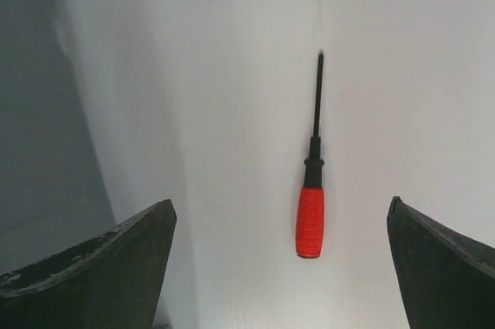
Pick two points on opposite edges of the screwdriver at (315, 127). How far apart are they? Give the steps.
Physical span ~ 16.7 cm
Edges: (307, 258), (321, 51)
Span in pixels = sqrt((321 - 307)**2 + (258 - 51)**2) = 207 px
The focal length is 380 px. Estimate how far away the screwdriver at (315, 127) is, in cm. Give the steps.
Depth = focal length * physical span / span in pixels = 380 * 16.7 / 207 = 30.7 cm
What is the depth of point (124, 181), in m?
0.319
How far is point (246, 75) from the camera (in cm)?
31.1
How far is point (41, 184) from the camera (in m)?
0.225
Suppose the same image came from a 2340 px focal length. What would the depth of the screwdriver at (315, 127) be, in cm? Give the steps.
Depth = focal length * physical span / span in pixels = 2340 * 16.7 / 207 = 188.8 cm
